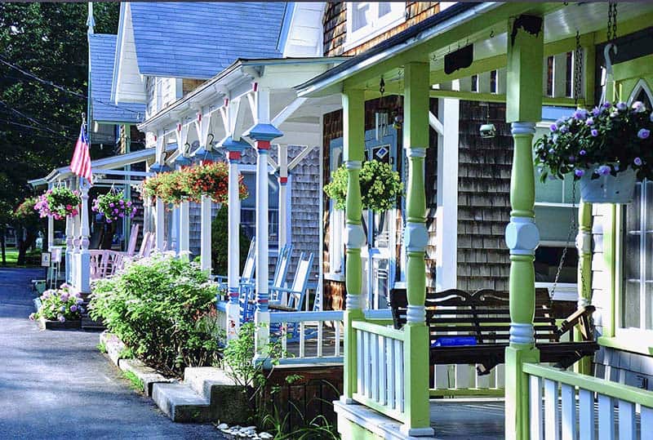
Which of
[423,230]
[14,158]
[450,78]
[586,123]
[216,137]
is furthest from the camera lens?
[14,158]

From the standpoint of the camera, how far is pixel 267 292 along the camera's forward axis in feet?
31.4

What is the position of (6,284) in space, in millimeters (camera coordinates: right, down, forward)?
(-9762, 1965, 28594)

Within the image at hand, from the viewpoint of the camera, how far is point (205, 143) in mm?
12992

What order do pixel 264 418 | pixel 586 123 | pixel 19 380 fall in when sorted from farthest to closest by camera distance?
pixel 19 380
pixel 264 418
pixel 586 123

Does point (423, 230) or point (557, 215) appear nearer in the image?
point (423, 230)

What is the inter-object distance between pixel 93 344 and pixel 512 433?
35.2ft

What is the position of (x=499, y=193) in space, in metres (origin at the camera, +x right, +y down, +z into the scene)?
(1.83, -0.28, 9.88)

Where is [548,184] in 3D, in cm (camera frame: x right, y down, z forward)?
(231, -36, 975)

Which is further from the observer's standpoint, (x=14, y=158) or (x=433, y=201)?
(x=14, y=158)

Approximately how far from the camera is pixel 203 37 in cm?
1870

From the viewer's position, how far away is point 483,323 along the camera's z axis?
827 cm

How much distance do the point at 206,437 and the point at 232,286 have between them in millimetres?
2569

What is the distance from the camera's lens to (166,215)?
21797 mm

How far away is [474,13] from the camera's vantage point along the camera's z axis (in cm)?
506

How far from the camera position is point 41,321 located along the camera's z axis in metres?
17.1

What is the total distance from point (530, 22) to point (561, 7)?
0.25 metres

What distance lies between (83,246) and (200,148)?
641 centimetres

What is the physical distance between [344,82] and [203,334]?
4973 millimetres

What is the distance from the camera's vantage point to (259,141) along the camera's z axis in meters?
9.88

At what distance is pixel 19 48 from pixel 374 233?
31.5 meters

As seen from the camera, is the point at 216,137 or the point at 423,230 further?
the point at 216,137

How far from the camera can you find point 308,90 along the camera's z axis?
8.19 metres
